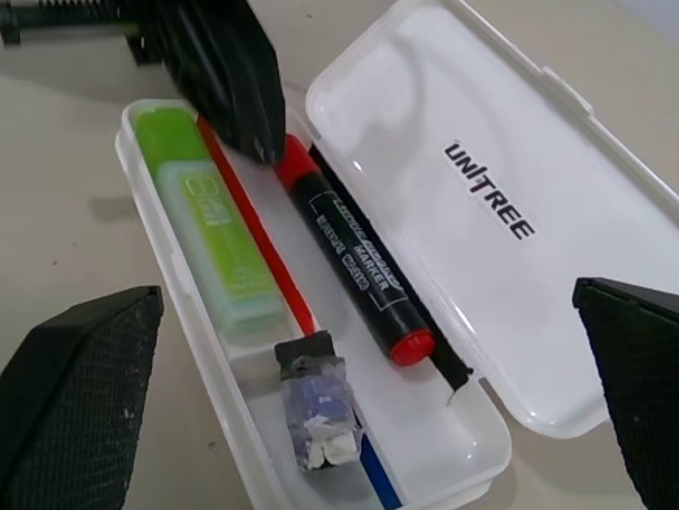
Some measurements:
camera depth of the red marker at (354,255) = 0.24 m
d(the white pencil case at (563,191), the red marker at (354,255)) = 0.08 m
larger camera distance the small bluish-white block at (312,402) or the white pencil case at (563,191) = the white pencil case
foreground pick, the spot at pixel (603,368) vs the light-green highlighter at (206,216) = the spot at pixel (603,368)
